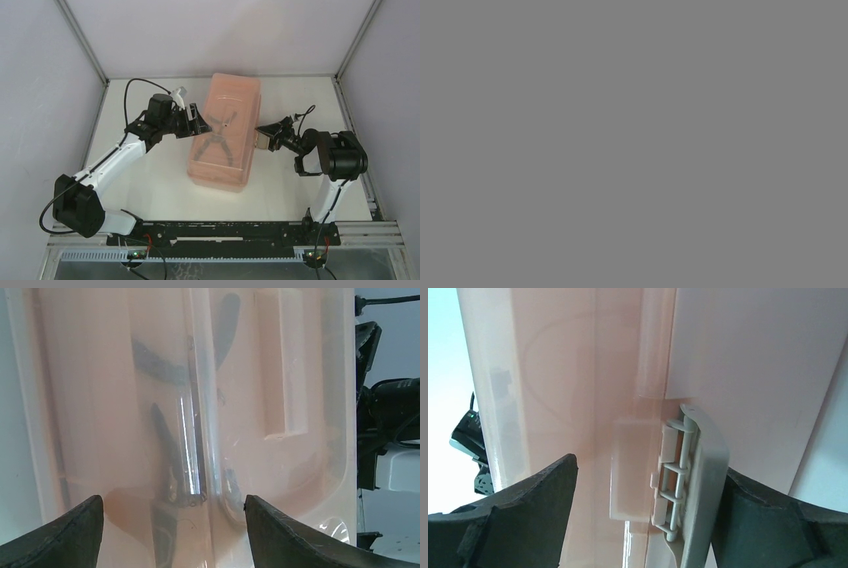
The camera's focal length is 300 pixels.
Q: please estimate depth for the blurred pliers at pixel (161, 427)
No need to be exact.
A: 154 mm
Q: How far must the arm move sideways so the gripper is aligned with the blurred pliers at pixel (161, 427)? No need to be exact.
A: 6 mm to the left
